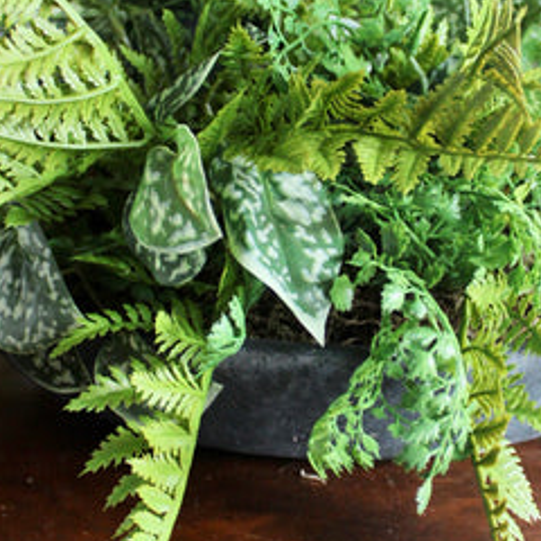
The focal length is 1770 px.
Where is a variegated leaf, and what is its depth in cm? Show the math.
Location: (282, 235)
Edges: (240, 158), (323, 339)
Size in pixels = √((323 - 240)² + (339 - 158)²) = 199 px
True size ≈ 10.5 cm
Depth = focal length · true size / size in pixels = 1770 · 10.5 / 199 = 93.4 cm
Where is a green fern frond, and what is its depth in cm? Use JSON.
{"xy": [494, 415], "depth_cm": 89.6}
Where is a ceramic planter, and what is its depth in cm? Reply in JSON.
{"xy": [321, 375], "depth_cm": 96.6}
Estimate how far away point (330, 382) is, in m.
0.968
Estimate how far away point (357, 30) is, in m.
0.978
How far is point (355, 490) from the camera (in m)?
1.007
